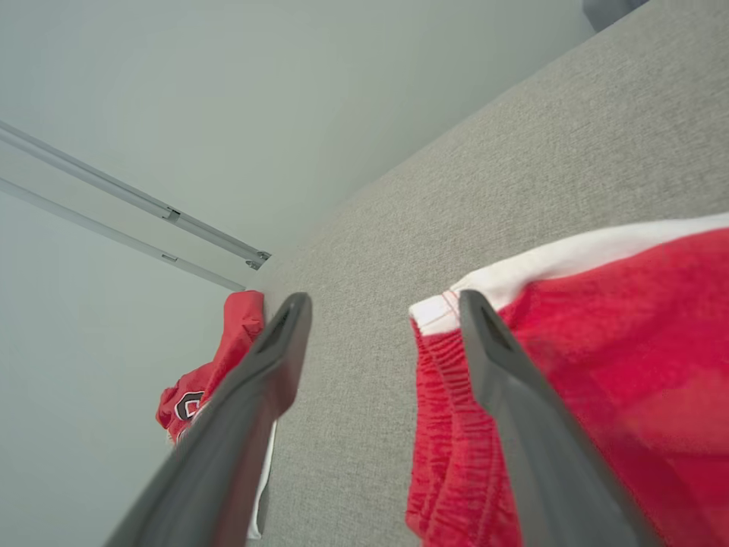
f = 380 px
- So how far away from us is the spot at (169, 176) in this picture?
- 91.0 cm
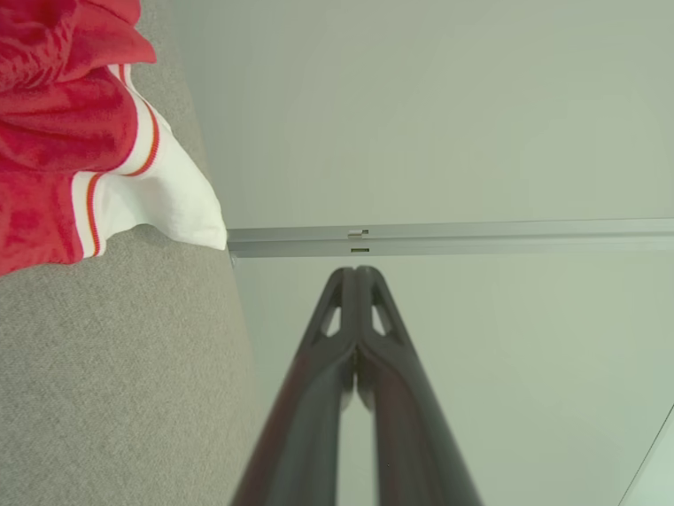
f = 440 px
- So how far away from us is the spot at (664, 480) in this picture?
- 106.2 cm
